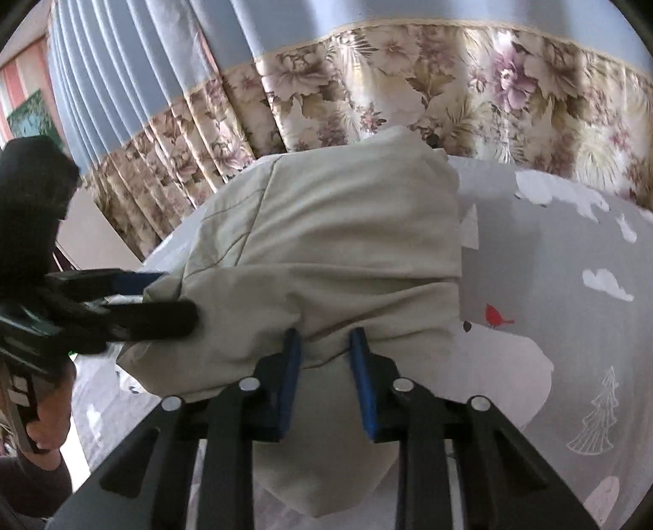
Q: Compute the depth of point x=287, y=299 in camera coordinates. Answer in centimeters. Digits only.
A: 12
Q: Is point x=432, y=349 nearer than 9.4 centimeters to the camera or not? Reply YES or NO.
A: NO.
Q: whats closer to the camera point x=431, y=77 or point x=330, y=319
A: point x=330, y=319
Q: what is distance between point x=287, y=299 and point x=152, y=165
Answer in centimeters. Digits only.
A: 121
